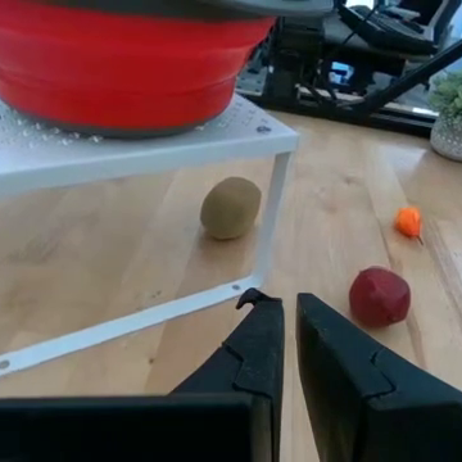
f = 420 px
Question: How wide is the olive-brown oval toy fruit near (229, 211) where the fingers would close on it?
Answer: Roughly 5.0 cm.

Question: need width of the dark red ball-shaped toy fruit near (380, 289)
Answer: Roughly 4.5 cm.

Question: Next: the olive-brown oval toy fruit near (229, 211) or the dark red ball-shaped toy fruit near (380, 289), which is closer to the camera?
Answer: The dark red ball-shaped toy fruit.

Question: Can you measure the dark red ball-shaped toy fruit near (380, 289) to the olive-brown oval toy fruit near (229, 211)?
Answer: Roughly 14.5 cm.

